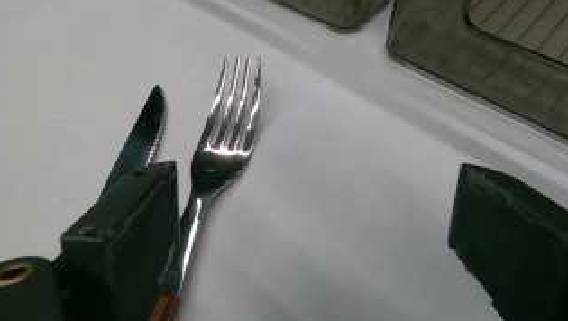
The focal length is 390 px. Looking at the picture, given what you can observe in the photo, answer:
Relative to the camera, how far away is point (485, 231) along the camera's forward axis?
0.084m

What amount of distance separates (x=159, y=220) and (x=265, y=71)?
130 mm

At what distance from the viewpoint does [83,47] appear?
220mm

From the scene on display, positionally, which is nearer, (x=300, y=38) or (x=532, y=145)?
(x=532, y=145)

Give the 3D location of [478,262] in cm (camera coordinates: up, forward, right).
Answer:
(-2.2, 8.7, 4.3)

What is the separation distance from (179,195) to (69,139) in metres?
0.065

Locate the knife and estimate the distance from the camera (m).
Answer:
(139,137), 0.174 m

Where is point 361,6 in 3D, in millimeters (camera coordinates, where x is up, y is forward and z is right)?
(80, 204, 40)

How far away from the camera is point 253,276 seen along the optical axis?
0.446ft

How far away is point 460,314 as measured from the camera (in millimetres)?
125

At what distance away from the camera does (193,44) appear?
215mm

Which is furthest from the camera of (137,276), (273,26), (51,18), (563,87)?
(51,18)

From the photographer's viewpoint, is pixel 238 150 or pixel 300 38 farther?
pixel 300 38

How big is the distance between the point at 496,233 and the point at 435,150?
87mm

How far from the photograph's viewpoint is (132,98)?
0.193 m

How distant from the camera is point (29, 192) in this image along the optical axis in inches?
6.38

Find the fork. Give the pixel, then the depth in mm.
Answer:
[222,143], 170 mm

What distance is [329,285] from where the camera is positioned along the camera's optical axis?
13.3 cm

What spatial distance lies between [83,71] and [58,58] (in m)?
0.022
